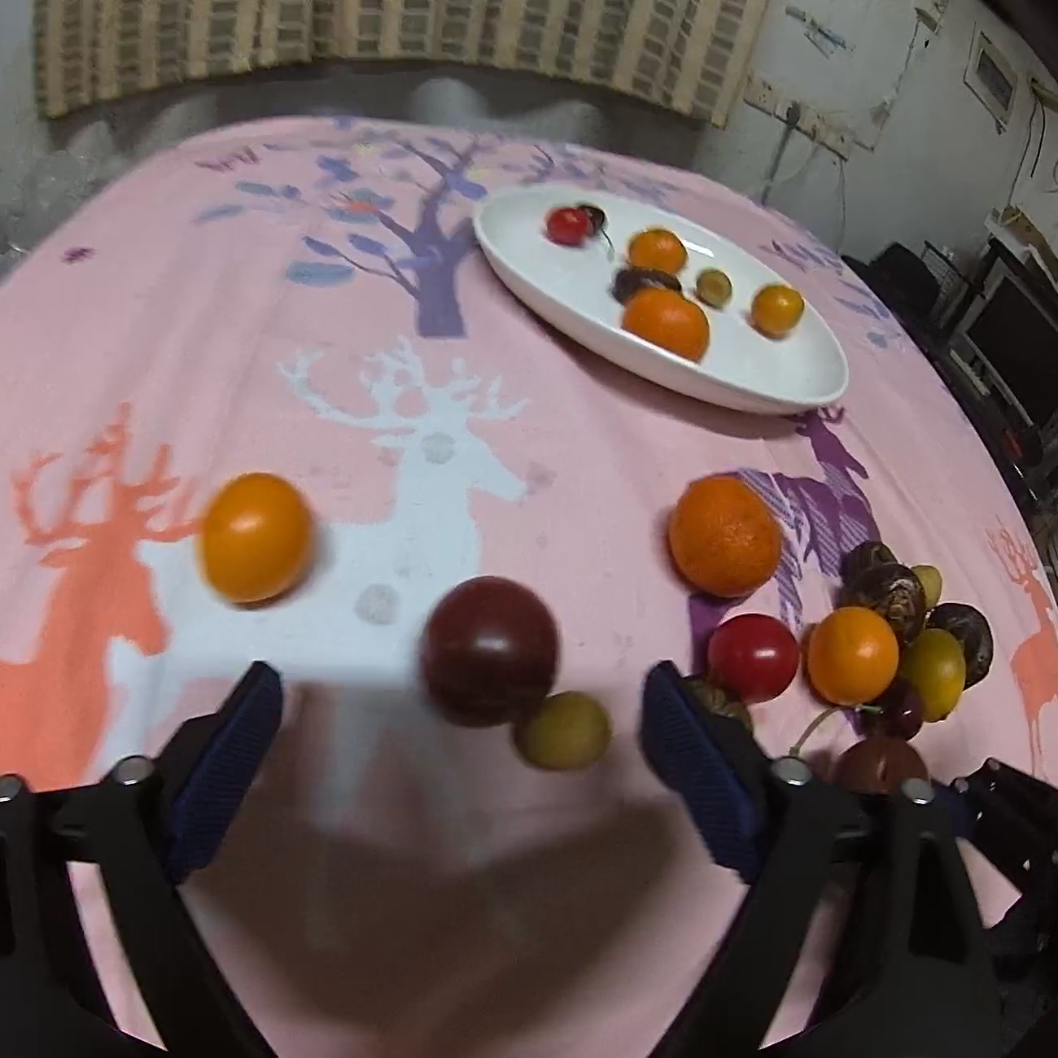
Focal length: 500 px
Not the length, the width: how wide is the dark cherry at (488, 655)?
A. 3.5 centimetres
B. 6.2 centimetres
=> A
Which one is more distant from the lens: the white oval plate or the yellow-orange tomato at (257, 531)?
A. the white oval plate
B. the yellow-orange tomato
=> A
